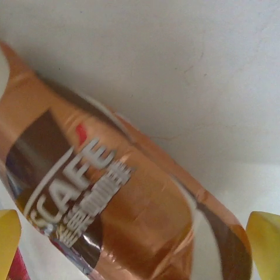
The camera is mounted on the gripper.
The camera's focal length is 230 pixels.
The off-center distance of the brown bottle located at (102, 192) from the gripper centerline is 10 millimeters to the left.
